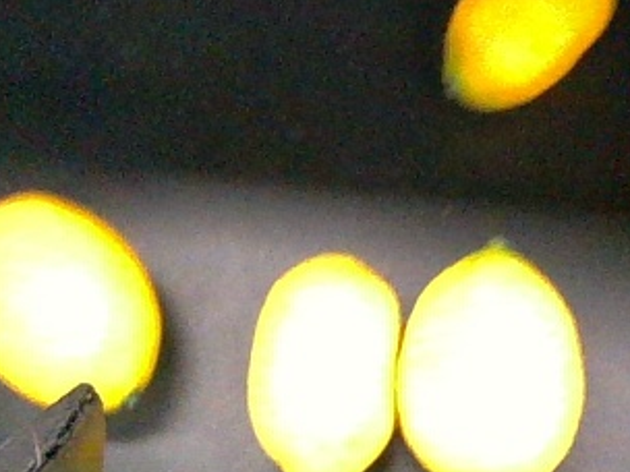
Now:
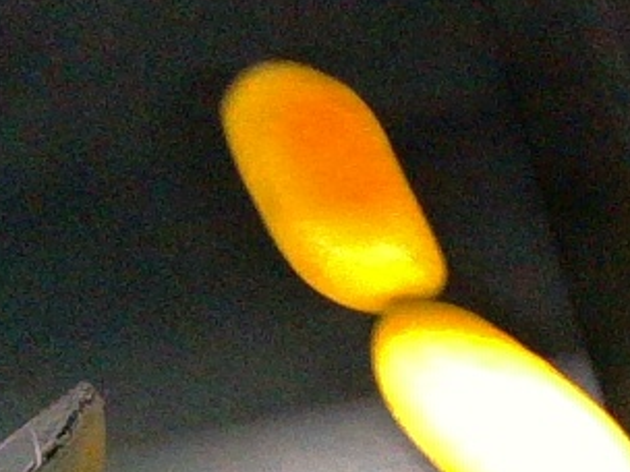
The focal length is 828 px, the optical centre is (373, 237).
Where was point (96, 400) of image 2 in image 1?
on the gripper
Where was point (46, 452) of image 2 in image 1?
on the gripper
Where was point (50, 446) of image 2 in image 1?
on the gripper
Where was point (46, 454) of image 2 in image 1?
on the gripper
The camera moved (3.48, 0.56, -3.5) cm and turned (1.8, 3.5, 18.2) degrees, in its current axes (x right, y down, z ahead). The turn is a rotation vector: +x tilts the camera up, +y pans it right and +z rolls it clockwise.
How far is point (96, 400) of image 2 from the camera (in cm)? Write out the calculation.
In image 1: it moves with the camera, so can't triangulate
Depth ≈ 9.8 cm
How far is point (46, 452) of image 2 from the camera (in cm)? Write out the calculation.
In image 1: it moves with the camera, so can't triangulate
Depth ≈ 8.3 cm
